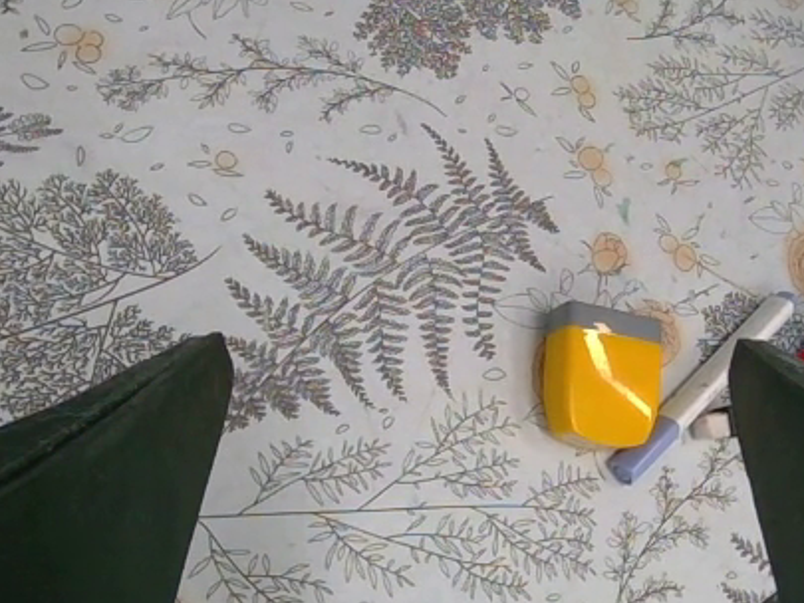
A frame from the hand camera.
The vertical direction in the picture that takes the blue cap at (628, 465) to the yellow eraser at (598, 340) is up.
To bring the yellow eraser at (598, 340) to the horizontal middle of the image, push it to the left.
